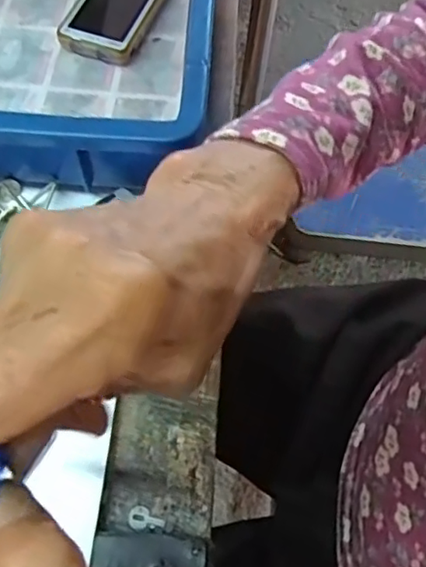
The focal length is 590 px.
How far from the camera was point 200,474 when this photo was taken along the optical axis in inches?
12.11

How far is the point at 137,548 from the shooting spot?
0.28 meters

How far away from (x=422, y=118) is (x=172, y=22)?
0.24 metres

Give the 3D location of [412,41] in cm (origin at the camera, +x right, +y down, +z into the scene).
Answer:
(9.3, -11.3, 26.7)

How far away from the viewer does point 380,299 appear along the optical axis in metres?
0.45

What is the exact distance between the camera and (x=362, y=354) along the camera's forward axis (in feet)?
1.39

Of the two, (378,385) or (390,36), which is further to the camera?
(378,385)

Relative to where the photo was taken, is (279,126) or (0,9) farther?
(0,9)

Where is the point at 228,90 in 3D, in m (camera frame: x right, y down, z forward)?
(0.012, -0.140, 0.416)

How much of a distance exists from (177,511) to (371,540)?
0.10 m

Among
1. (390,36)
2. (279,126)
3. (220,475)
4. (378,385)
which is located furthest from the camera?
(220,475)

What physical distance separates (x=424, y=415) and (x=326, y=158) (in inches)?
5.27

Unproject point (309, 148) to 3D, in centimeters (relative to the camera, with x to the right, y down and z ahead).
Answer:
(3.7, -5.2, 22.2)

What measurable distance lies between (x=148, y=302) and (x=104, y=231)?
0.097 ft

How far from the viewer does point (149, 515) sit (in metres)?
0.30

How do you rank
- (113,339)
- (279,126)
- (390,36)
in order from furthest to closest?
(390,36) → (279,126) → (113,339)

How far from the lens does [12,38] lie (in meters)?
0.43

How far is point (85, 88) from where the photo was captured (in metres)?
0.41

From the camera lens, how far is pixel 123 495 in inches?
11.91

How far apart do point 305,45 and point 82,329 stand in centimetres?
149.5

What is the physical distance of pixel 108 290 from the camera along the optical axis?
13.9 cm

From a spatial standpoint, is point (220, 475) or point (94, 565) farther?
point (220, 475)

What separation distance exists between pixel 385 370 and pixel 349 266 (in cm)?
72.1
